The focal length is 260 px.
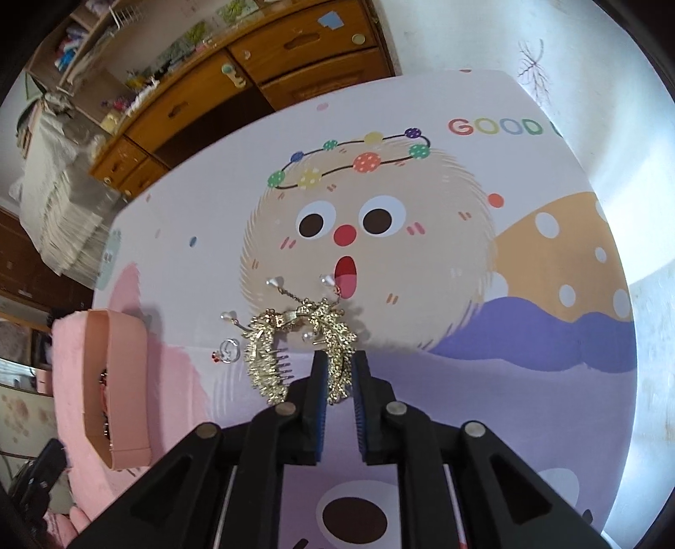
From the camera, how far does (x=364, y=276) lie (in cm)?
14.7

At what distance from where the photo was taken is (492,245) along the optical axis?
125 mm

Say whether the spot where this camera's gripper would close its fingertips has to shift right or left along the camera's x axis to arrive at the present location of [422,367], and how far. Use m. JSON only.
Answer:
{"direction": "right", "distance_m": 0.042}

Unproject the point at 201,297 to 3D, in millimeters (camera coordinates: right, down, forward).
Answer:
(-112, 5, 191)

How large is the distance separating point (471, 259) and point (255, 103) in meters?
0.749

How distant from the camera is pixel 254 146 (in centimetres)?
22.3

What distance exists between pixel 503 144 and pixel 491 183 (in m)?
0.042

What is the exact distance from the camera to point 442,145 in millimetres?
151

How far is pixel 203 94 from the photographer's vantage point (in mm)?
489

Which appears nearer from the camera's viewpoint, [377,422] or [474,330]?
[377,422]

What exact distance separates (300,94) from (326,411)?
736 mm

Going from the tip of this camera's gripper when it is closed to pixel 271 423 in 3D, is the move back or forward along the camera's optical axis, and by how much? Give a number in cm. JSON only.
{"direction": "back", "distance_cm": 6.3}

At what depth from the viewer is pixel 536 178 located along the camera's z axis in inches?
4.79

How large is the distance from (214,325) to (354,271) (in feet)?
0.371

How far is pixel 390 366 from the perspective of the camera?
0.424 feet

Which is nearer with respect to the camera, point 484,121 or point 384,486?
point 384,486

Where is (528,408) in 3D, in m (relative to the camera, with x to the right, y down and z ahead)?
(0.098, 0.061, 0.097)

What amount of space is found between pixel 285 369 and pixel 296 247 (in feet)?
0.259

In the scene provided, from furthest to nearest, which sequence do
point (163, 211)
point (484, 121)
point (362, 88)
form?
point (163, 211) → point (362, 88) → point (484, 121)

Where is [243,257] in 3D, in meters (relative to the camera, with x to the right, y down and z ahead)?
(-0.072, -0.025, 0.184)

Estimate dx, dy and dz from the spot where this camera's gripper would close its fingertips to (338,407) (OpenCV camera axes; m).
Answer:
(-0.001, 0.028, 0.003)

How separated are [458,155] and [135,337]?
320mm

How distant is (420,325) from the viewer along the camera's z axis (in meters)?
0.129

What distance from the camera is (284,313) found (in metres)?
0.153

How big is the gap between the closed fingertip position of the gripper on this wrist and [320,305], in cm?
3.4

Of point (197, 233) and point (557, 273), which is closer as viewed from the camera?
point (557, 273)

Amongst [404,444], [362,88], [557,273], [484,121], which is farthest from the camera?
[362,88]
